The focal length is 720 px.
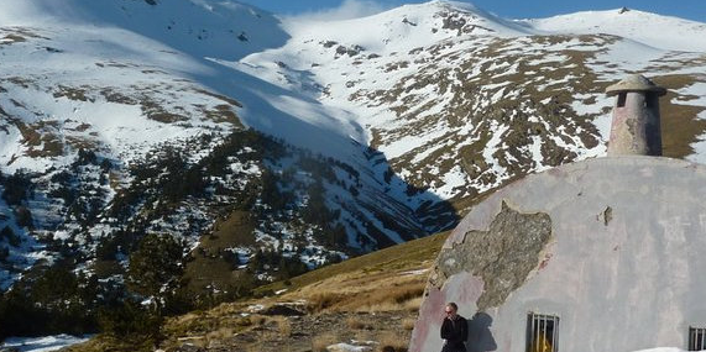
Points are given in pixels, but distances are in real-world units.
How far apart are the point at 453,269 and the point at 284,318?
25.4m

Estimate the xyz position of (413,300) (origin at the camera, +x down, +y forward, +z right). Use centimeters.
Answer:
(713, 4104, 341)

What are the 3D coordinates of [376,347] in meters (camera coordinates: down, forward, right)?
(5.34, 22.25, 0.71)

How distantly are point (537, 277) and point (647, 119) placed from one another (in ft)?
13.6

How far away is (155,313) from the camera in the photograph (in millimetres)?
40182

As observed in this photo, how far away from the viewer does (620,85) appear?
15.5 m

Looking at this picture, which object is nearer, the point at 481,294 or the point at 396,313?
the point at 481,294

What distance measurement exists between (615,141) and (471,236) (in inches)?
143

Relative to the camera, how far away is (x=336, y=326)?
29920 mm

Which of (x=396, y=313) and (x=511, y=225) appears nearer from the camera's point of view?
(x=511, y=225)

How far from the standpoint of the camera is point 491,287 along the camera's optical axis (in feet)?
48.4

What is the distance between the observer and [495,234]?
15118 millimetres

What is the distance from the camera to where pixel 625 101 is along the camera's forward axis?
15.5 m

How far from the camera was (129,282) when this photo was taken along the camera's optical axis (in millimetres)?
38208

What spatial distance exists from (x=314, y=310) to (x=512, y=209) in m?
34.5

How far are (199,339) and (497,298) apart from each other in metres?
19.9

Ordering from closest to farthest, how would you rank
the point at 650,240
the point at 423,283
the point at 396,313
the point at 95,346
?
the point at 650,240 → the point at 396,313 → the point at 423,283 → the point at 95,346

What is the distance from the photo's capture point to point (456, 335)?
14121 millimetres

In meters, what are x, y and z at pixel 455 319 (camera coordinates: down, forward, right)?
(2.83, 14.21, 2.00)

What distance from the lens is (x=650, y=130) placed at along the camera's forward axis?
15524 mm

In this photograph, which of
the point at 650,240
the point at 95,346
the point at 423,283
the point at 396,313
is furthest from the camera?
the point at 95,346

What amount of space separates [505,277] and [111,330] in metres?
36.7

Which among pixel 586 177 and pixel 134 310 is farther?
pixel 134 310
